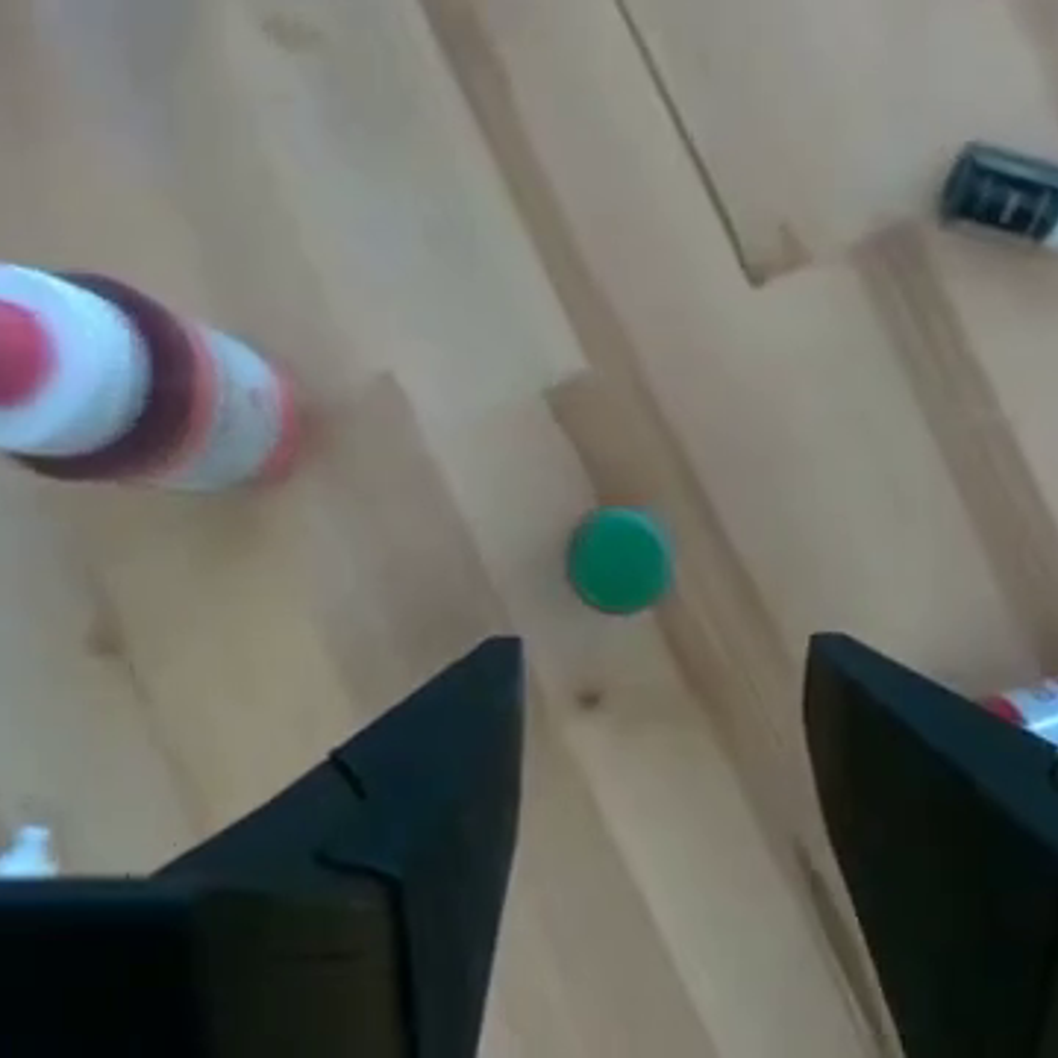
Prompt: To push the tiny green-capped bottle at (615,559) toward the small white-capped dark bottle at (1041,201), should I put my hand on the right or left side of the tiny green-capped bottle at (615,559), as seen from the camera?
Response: Left

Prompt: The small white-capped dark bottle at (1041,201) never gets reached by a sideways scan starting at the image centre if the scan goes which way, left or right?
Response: Left

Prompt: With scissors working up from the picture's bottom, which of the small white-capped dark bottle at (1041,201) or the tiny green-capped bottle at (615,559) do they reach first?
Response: The tiny green-capped bottle

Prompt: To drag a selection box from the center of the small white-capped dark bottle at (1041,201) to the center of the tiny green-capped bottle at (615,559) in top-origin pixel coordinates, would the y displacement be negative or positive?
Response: Positive

